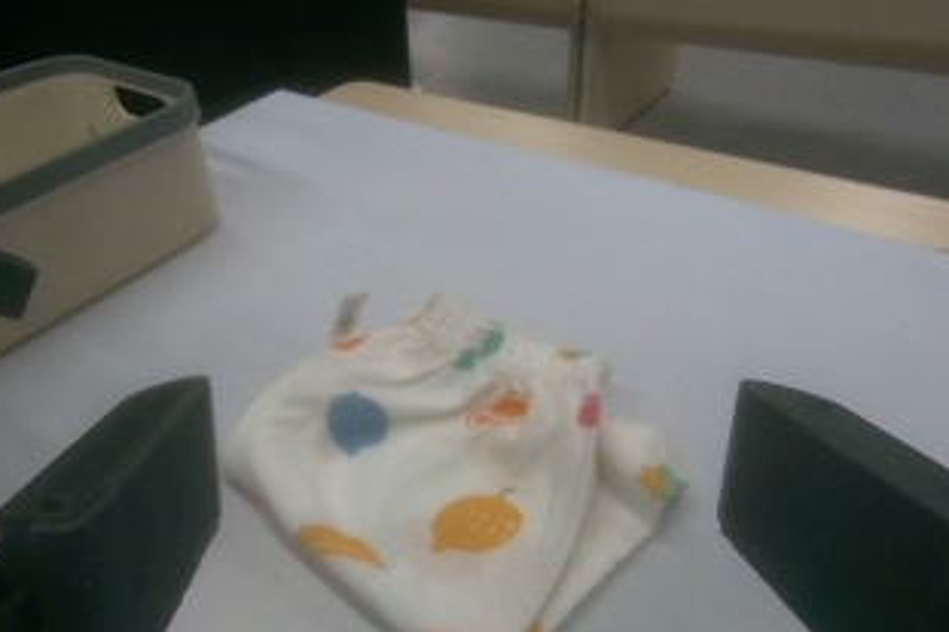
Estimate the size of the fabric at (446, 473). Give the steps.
Real size ≈ 13.4 cm
Opposite edges: (341, 582), (569, 348)
Size in pixels = √((569 - 341)² + (582 - 348)²) = 327 px
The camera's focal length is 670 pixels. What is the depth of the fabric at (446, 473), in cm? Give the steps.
Distance from the camera = focal length · real size / size in pixels = 670 · 13.4 / 327 = 27.5 cm
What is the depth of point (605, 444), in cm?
26.0
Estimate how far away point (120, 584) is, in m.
0.069
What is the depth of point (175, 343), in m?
0.366
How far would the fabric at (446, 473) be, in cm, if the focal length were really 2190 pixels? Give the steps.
Distance from the camera = focal length · real size / size in pixels = 2190 · 13.4 / 327 = 89.7 cm
